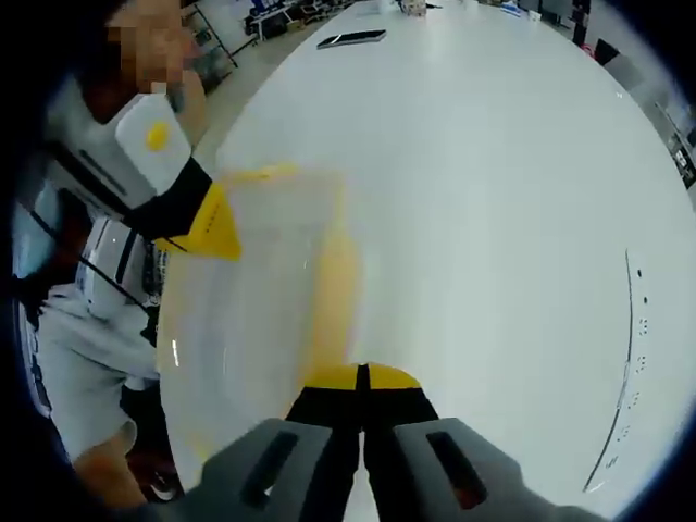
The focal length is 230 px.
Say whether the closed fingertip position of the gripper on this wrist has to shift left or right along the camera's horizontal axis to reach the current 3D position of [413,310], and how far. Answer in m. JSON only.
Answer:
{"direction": "right", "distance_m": 0.027}

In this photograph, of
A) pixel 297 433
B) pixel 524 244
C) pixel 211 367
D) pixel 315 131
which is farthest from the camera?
pixel 315 131

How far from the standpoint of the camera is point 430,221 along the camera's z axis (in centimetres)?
17.8

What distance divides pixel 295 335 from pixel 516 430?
0.200 m

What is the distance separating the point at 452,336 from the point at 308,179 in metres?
0.194

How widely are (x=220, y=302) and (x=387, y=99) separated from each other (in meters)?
0.308

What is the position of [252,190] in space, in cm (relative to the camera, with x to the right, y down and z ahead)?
(-12.3, -8.6, 23.3)

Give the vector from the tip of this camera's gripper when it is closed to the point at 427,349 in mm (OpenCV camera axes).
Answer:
(37, 5, 23)

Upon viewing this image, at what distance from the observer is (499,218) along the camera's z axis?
0.165m

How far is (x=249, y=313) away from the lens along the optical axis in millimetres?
189

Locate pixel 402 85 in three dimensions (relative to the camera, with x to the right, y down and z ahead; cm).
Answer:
(5.8, -24.8, 24.1)

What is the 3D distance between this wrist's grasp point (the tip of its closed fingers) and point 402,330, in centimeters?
3.8

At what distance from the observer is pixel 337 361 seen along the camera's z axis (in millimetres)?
162

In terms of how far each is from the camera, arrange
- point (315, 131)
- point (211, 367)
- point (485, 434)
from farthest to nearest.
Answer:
point (315, 131) → point (211, 367) → point (485, 434)

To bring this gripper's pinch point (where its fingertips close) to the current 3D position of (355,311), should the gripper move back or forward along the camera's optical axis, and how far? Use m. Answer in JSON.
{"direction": "forward", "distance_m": 0.043}

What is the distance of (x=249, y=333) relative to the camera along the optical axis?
18.4 cm

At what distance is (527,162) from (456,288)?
161 millimetres

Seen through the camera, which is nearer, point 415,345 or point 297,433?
point 297,433

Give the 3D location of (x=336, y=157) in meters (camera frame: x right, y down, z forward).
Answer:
(-0.025, -0.112, 0.219)

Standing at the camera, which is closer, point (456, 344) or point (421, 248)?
point (456, 344)

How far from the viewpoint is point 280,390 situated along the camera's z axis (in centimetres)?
16.3

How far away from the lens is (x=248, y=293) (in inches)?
7.69

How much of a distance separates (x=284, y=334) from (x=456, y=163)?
217 mm

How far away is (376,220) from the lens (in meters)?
0.188

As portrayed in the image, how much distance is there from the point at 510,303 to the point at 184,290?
1.112ft

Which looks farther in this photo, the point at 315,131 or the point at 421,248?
the point at 315,131

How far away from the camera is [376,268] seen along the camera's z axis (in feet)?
0.578
